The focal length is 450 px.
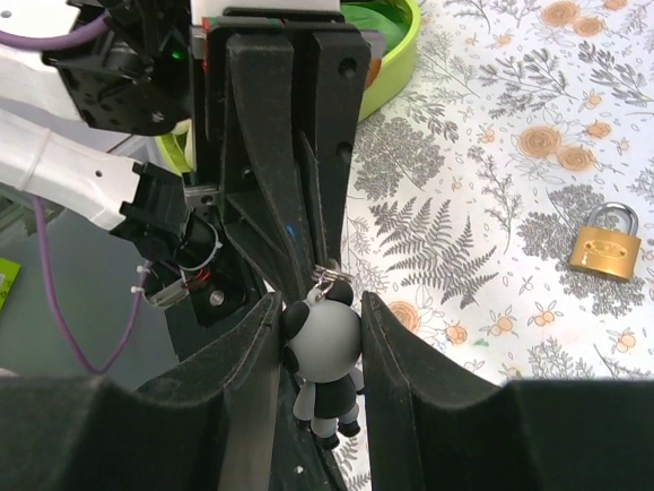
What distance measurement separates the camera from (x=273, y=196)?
0.573ft

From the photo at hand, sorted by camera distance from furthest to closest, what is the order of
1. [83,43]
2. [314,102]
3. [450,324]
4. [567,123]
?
[567,123] > [450,324] > [83,43] > [314,102]

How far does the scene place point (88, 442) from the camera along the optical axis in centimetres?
3.2

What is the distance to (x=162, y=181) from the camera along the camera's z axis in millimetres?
461

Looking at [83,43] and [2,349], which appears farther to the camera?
[2,349]

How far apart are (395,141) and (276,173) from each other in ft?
1.26

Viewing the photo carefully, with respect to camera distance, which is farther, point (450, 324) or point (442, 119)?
point (442, 119)

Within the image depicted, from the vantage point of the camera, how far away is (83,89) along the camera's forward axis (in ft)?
0.85

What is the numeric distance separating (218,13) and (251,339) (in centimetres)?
12.7

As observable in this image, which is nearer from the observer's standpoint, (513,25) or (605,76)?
(605,76)

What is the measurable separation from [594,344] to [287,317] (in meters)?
0.34

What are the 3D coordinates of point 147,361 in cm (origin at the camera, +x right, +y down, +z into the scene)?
(-22.0, 14.2, 54.0)

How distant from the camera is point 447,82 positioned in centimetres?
53.8

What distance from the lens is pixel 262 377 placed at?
0.284 feet

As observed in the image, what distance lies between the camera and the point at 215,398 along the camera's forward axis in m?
0.06

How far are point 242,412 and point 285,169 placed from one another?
0.12 m

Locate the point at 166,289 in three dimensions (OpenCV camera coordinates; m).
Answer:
(-0.207, 0.056, 0.572)

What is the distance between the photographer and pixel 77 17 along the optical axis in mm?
259

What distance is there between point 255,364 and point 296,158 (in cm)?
11.3

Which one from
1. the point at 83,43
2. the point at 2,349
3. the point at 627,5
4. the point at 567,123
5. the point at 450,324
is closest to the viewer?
the point at 83,43

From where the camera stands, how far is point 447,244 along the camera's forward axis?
1.484 feet

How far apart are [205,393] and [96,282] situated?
648 millimetres

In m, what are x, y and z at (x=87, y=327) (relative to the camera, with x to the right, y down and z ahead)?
(-0.328, 0.112, 0.604)
